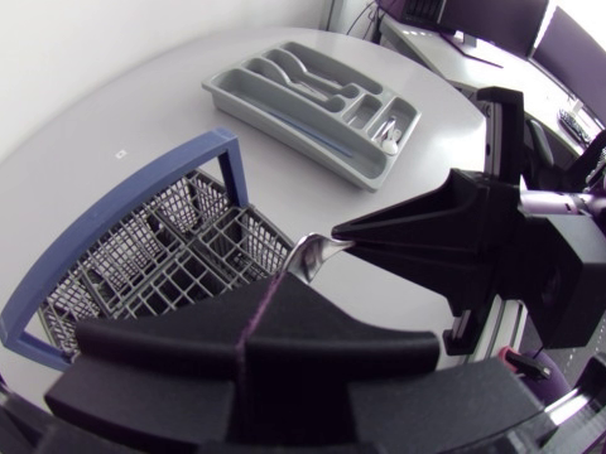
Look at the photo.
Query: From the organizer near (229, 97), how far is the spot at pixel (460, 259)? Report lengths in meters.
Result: 0.432 meters.
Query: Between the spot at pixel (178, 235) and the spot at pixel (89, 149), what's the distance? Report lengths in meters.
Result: 0.365 meters.
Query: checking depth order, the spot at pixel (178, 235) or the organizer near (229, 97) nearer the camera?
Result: The spot at pixel (178, 235).
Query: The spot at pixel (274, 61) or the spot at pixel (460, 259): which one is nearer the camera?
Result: The spot at pixel (460, 259).
